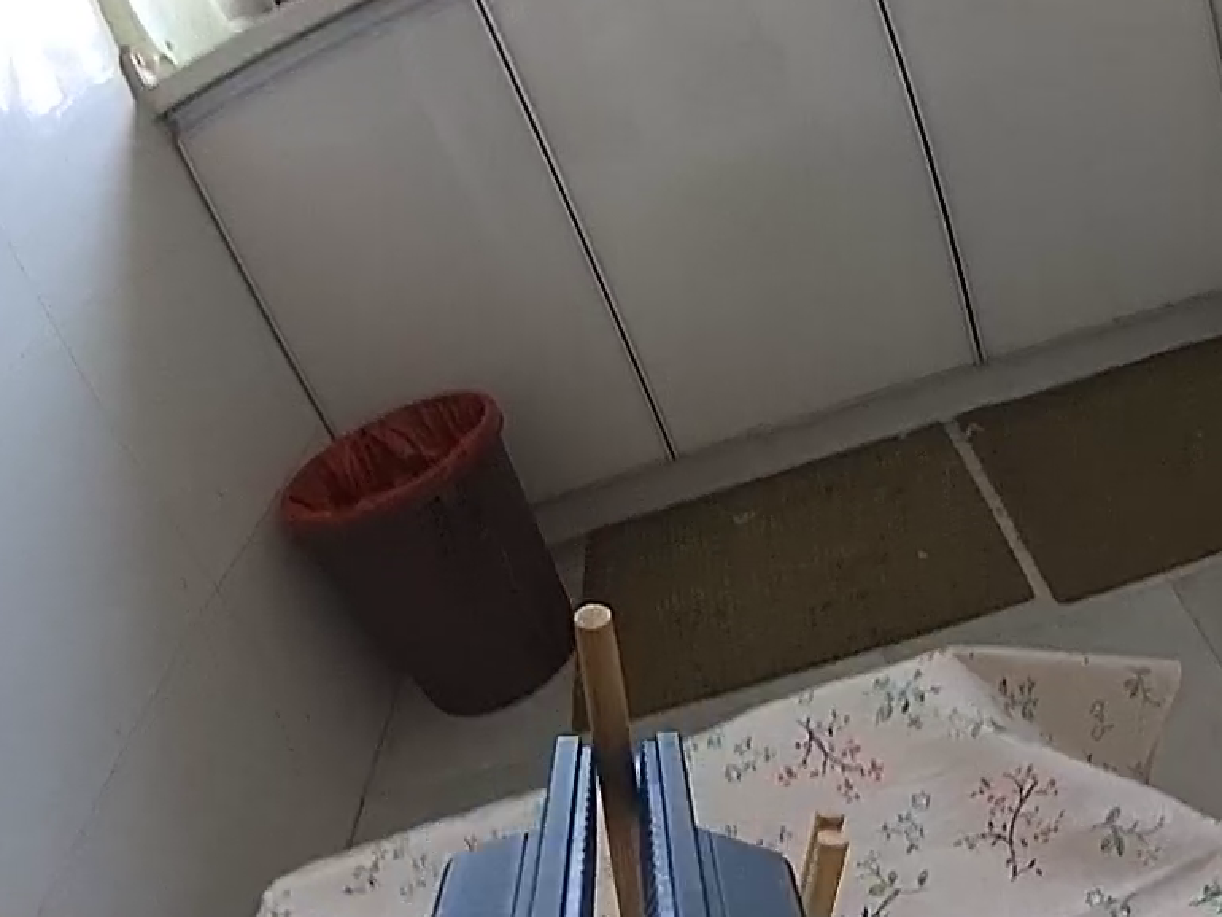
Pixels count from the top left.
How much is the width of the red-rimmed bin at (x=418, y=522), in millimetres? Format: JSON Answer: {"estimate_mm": 223}
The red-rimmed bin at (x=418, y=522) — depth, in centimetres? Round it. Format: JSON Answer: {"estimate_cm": 95}
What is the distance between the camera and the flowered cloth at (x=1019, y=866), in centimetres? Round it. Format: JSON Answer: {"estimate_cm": 41}
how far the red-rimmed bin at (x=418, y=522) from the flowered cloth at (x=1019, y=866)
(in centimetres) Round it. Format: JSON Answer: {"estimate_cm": 68}
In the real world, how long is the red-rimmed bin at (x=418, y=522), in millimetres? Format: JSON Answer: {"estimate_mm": 364}
